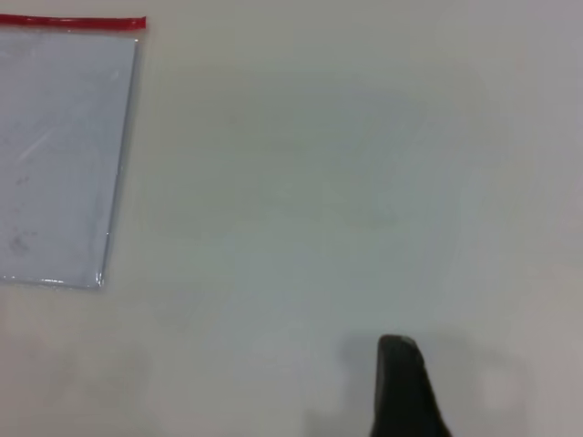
How far away does the bag located at (55, 155) sit from the point where this was shot? Close to 465 mm.
How far does the camera sit from the red zipper located at (73, 21)? 494 mm from the camera.
Give me the depth of pixel (403, 325). About 428 mm.
